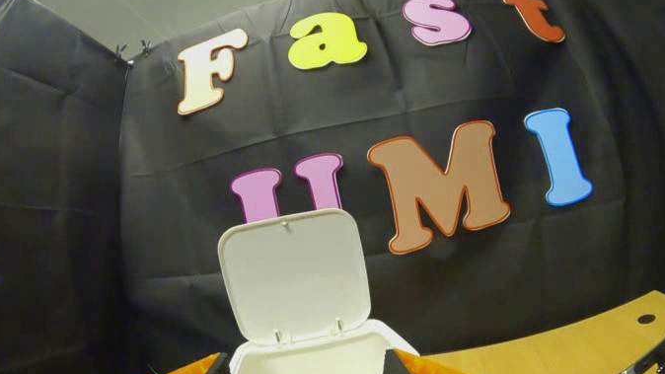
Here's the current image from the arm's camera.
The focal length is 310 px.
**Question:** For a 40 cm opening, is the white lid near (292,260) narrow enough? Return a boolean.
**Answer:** true

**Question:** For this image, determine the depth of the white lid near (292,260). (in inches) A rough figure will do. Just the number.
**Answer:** 16

